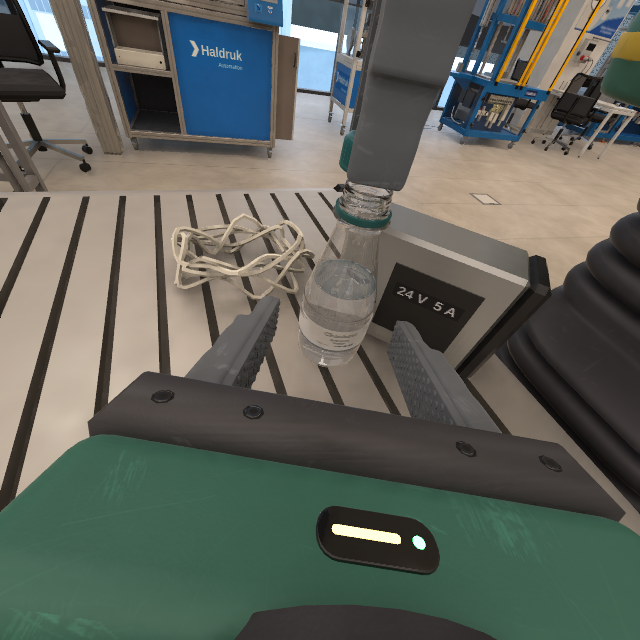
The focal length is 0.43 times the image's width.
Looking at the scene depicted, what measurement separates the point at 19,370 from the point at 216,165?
2.783 m

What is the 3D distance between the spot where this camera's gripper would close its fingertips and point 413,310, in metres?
0.071

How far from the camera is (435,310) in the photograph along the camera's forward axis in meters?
0.211

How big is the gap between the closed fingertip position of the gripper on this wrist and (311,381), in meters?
0.057

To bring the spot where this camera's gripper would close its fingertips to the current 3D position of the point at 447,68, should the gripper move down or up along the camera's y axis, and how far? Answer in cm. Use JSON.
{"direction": "up", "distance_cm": 8.3}

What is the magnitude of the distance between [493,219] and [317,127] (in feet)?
8.308

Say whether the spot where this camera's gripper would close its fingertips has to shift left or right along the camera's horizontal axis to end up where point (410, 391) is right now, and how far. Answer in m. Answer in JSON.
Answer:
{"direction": "right", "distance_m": 0.033}

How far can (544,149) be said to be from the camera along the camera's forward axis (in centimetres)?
485.2

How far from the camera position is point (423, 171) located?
3226 millimetres

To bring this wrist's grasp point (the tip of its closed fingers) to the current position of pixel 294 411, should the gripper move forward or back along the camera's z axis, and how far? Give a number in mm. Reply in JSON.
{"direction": "back", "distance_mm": 116}

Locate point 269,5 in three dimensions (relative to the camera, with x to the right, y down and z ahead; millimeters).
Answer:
(-344, -2143, 1986)

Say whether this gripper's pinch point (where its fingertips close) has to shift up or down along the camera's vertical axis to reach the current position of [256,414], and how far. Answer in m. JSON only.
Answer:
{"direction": "down", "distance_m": 0.017}

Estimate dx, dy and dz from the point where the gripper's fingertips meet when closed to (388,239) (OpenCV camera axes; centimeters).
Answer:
(3.6, -5.8, 0.9)

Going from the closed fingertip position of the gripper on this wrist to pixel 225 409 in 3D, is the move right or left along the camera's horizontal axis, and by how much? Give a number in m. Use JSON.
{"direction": "left", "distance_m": 0.031}

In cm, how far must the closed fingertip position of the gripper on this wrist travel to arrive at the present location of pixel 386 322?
7.0

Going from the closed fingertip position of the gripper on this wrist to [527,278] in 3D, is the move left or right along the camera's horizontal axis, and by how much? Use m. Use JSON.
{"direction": "right", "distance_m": 0.115}

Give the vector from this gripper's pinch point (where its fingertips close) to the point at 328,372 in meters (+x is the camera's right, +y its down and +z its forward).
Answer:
(-0.003, 0.038, 0.045)

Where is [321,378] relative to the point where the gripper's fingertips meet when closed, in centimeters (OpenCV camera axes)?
(-0.8, 4.1, 3.7)

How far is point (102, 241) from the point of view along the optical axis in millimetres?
293

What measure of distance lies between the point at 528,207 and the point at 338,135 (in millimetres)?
2338
